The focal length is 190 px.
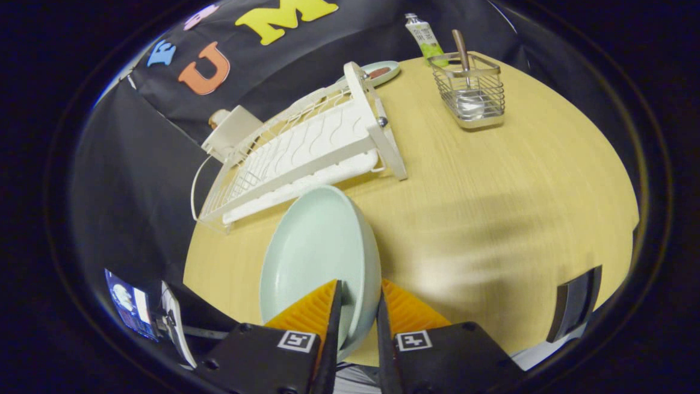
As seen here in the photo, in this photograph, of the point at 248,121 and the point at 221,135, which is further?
the point at 248,121

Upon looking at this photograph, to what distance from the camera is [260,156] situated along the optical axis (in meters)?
0.470

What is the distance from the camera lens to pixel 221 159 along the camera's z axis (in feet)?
1.778

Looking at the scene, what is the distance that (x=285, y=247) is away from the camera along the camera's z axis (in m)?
0.226

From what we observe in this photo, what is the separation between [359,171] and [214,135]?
1.739ft

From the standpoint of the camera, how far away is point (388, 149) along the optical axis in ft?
0.586

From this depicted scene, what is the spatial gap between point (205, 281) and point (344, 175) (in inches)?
18.44

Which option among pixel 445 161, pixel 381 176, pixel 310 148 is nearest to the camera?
pixel 445 161

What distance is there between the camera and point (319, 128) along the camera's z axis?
1.299ft

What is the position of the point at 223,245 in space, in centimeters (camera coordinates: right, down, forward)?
(-29.5, 12.3, 36.5)

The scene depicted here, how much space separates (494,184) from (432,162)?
0.082m

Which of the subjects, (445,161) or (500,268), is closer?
(500,268)

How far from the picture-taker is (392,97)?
363 mm

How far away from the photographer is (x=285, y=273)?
20.7 cm

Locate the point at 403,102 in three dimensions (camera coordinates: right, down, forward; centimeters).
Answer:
(10.2, -21.5, 33.0)

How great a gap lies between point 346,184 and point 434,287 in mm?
179

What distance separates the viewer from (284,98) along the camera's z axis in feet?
2.318
